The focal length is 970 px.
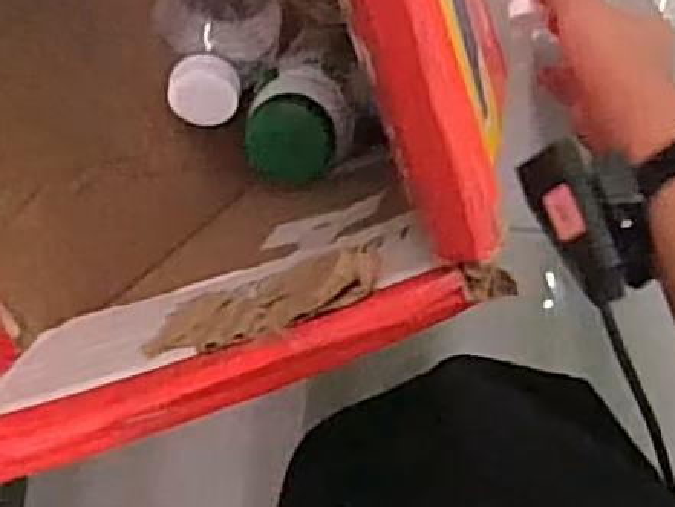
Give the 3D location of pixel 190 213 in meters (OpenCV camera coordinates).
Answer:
(-0.066, -0.019, 0.458)

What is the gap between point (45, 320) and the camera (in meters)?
0.32

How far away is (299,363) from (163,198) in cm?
22.8

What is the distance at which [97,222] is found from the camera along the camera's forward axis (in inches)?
14.99

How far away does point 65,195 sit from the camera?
0.37 metres

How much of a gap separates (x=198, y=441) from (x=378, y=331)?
1.480 feet

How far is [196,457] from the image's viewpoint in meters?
0.65

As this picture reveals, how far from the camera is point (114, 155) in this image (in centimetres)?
41.1

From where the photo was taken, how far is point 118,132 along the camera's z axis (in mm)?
421

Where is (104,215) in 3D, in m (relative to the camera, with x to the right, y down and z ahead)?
(-0.088, -0.015, 0.387)

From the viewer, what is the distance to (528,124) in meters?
0.63

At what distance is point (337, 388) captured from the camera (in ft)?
2.06

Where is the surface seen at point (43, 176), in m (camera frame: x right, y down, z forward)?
(-0.103, -0.028, 0.360)

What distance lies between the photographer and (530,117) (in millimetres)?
633
